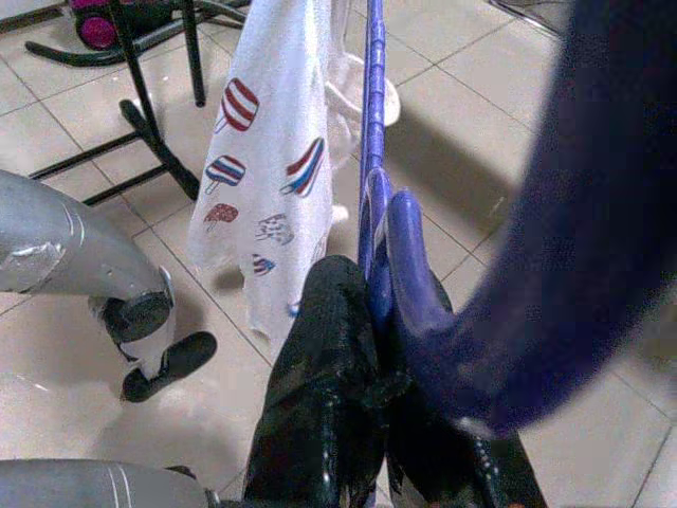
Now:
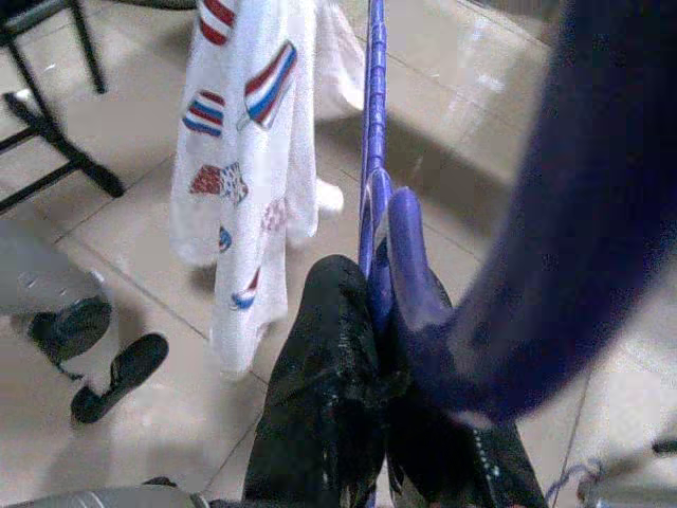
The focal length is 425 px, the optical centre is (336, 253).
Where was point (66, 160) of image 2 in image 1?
[159, 162]
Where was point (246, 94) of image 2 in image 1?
moved
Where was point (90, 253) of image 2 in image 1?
[164, 248]
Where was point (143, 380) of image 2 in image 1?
[190, 372]
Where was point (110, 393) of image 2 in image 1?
[157, 378]
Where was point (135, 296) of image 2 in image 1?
[196, 294]
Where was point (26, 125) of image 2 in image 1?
[133, 129]
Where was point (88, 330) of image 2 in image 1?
[148, 320]
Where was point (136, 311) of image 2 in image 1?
[195, 309]
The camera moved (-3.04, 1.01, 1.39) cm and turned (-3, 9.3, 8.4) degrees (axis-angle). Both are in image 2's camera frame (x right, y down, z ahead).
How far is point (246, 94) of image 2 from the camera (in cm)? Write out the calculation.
Same point in image 1: it moved, so can't triangulate
Depth: about 30.3 cm
